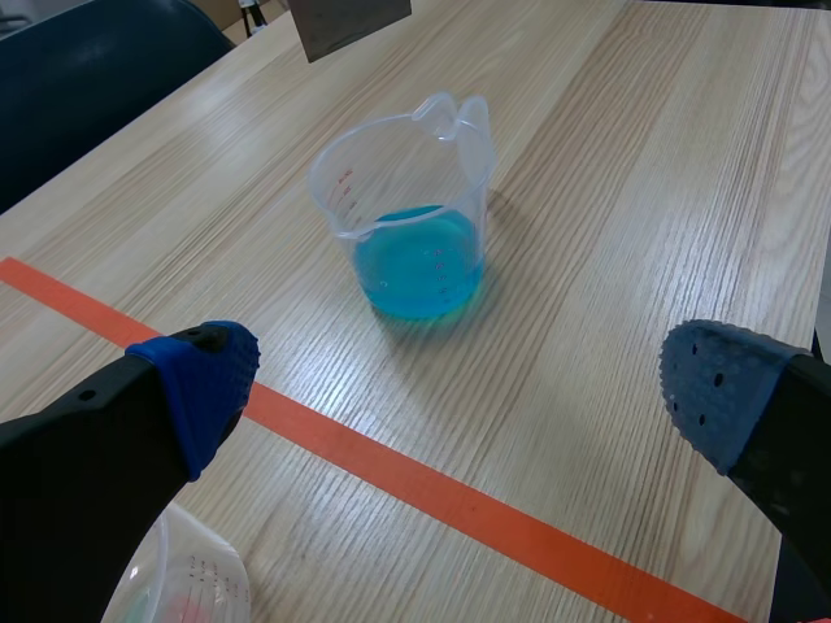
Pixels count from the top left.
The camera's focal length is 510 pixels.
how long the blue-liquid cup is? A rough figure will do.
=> I make the blue-liquid cup about 11 cm.
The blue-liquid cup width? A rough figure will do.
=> Just about 8 cm.
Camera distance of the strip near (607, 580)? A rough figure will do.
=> It's roughly 20 cm from the lens.
